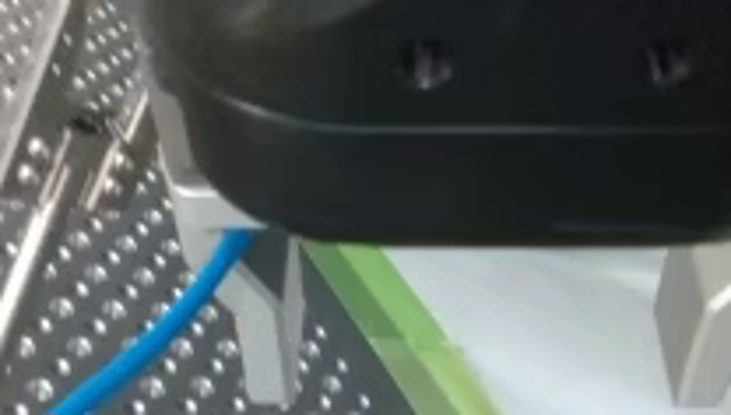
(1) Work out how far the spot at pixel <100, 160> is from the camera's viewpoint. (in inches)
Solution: Roughly 9.7 inches from the viewpoint.
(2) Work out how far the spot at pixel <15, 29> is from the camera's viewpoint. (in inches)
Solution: Roughly 21.3 inches from the viewpoint.
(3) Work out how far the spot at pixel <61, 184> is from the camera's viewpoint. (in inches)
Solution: Roughly 9.6 inches from the viewpoint.
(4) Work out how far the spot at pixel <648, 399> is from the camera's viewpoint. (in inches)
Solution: Roughly 21.6 inches from the viewpoint.
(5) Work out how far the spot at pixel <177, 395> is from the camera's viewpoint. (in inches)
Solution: Roughly 14.7 inches from the viewpoint.
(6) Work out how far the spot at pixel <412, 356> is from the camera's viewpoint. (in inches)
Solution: Roughly 18.3 inches from the viewpoint.
